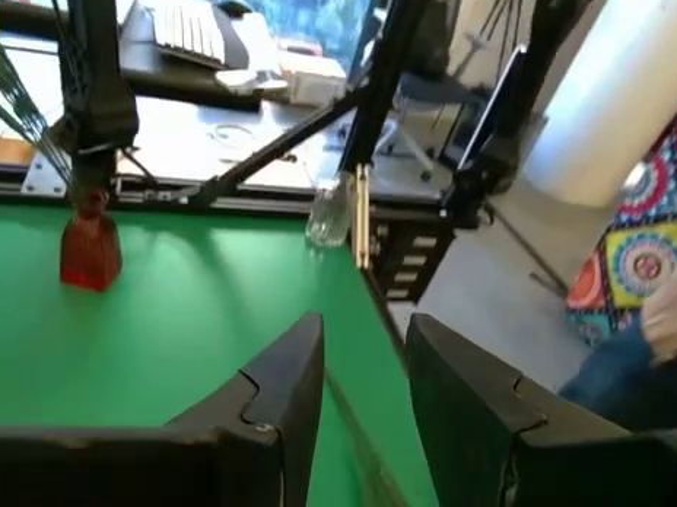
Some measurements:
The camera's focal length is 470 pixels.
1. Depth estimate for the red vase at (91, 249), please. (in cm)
51.1 centimeters
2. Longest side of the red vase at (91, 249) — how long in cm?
11.2 centimeters
